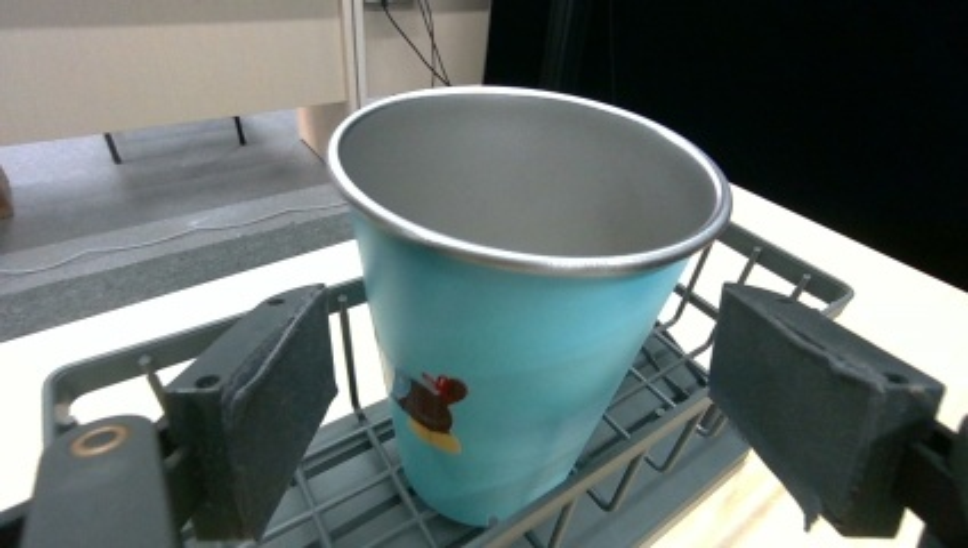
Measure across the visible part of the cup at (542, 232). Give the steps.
True size ≈ 10.0 cm
Edges: (506, 86), (592, 432)
Size in pixels = √((592 - 506)² + (432 - 86)²) = 357 px
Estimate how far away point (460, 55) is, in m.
1.60
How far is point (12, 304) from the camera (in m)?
1.15
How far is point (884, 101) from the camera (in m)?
0.78
